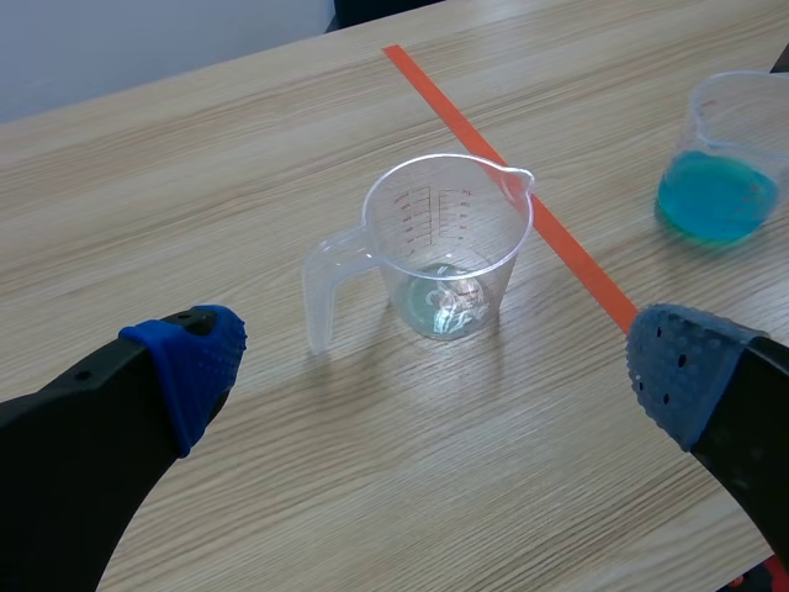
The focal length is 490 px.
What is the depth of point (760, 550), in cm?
24.7
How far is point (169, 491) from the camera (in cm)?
27.8
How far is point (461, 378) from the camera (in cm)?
30.6
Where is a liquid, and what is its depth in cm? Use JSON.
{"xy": [716, 197], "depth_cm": 32.1}
